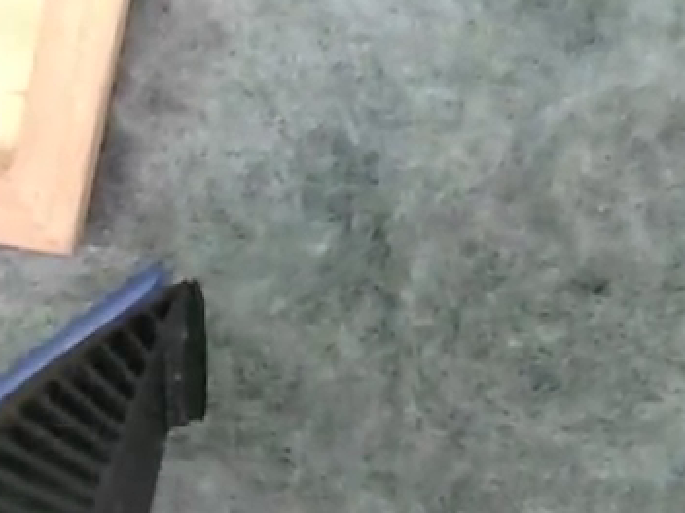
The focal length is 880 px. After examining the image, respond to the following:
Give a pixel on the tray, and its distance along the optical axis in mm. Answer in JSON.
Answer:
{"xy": [67, 80], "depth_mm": 116}

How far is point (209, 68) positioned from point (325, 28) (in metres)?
0.019

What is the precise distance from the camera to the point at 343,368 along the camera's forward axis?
0.139 meters

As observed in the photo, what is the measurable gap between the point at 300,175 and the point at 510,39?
39 mm

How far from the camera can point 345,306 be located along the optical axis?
0.138m

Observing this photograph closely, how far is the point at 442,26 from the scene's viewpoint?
136 mm

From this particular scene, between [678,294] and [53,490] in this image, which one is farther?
[678,294]

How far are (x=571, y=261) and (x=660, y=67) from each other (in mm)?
33

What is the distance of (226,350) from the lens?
13.5 centimetres

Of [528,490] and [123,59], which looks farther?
[528,490]

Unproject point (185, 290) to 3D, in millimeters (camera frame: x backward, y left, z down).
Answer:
(-124, 22, 5)

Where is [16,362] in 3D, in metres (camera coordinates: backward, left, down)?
(-0.129, 0.048, 0.016)

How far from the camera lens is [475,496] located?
146 millimetres

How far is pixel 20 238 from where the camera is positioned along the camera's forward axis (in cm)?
11.7

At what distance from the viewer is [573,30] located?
0.457 ft

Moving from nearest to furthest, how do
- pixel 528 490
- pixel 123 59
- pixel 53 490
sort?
pixel 53 490
pixel 123 59
pixel 528 490

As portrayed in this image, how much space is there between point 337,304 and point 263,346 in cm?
1.3

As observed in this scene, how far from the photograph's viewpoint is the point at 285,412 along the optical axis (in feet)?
0.454
